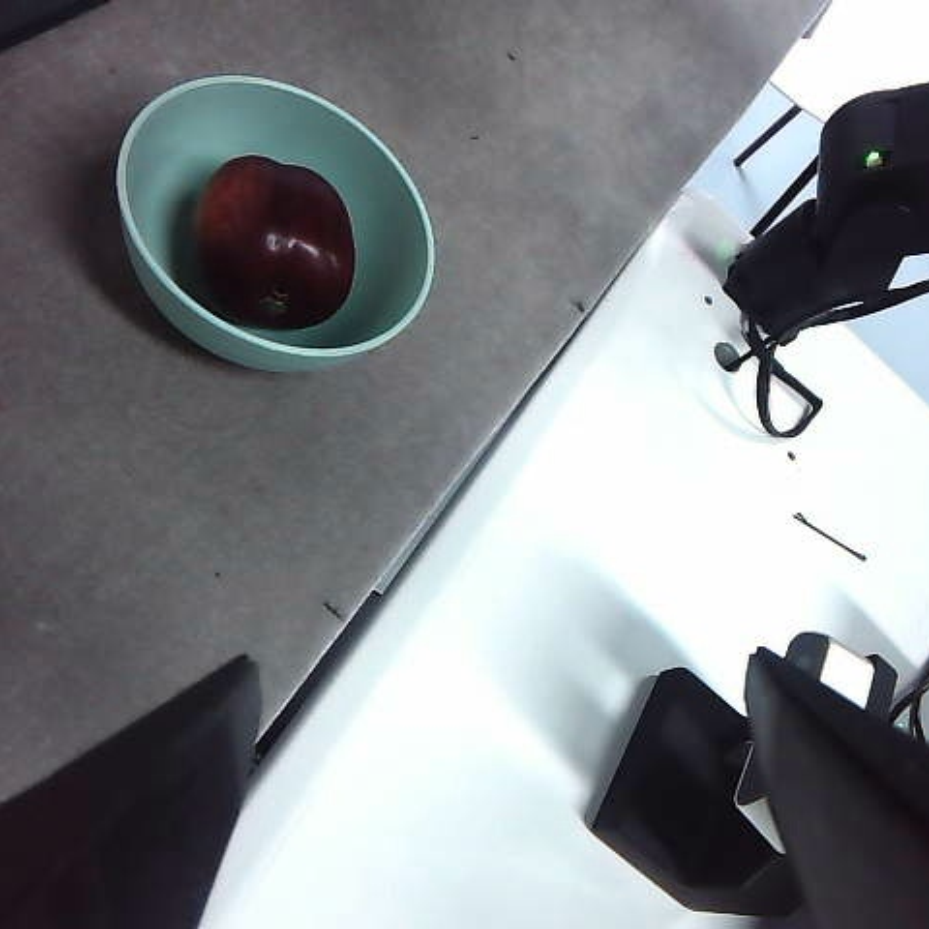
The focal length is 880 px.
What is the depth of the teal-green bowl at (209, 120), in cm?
36.4
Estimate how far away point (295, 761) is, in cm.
31.8
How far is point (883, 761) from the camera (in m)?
0.089
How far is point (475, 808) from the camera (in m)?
0.344
